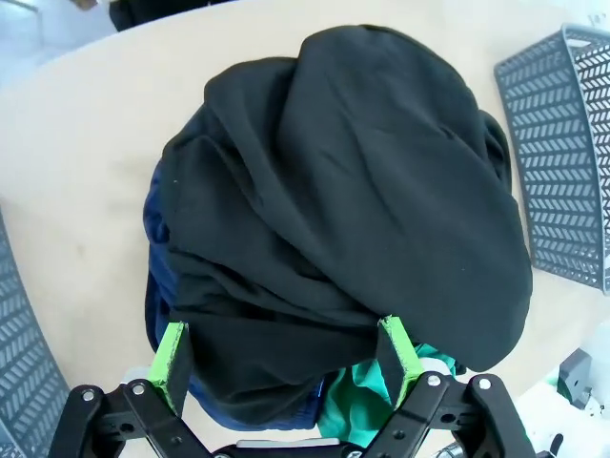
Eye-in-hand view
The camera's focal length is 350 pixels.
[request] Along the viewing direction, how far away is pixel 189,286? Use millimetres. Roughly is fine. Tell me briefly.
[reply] The distance between the lens and pixel 189,286 is 147 millimetres.
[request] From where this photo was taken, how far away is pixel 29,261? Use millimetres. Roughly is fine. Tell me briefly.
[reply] Pixel 29,261 has a depth from the camera of 257 millimetres.
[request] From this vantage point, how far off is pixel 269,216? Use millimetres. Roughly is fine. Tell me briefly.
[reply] The camera depth at pixel 269,216 is 137 millimetres.
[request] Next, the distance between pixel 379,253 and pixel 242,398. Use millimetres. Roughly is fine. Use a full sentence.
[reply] The segment joining pixel 379,253 and pixel 242,398 has a length of 91 millimetres.
